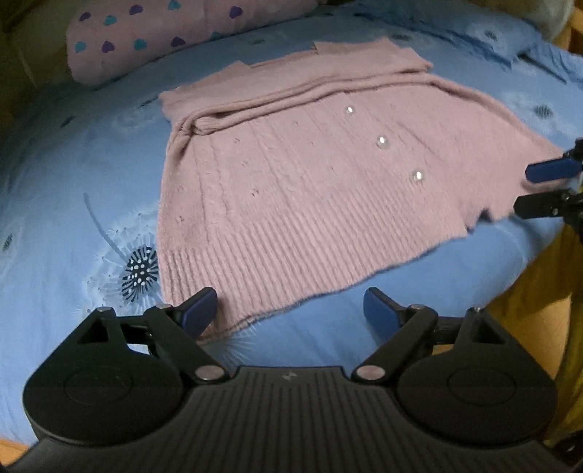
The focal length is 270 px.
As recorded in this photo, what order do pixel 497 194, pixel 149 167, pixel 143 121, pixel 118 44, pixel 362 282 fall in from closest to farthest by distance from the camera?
pixel 362 282 → pixel 497 194 → pixel 149 167 → pixel 143 121 → pixel 118 44

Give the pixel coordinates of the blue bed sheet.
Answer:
(55, 255)

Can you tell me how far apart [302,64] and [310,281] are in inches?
13.03

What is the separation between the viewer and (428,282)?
154mm

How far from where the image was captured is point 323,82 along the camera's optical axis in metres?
0.324

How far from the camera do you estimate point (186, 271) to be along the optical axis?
169mm

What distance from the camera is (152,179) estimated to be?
273 mm

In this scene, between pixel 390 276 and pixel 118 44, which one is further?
pixel 118 44

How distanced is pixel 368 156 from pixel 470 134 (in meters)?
0.137

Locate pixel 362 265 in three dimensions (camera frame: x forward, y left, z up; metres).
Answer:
(0.164, -0.044, -0.022)

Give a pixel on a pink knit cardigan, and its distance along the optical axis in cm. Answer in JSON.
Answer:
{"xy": [292, 175], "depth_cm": 22.5}

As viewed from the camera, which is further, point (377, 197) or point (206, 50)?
point (206, 50)

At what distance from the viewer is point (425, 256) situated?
16.6 centimetres

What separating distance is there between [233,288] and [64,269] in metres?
0.210

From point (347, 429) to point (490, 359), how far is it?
4.5 centimetres

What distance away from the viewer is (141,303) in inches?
6.61

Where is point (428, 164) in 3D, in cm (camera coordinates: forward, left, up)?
(21.3, -12.0, 5.7)

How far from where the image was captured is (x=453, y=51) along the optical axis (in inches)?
17.43

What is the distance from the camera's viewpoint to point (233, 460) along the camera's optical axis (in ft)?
0.112
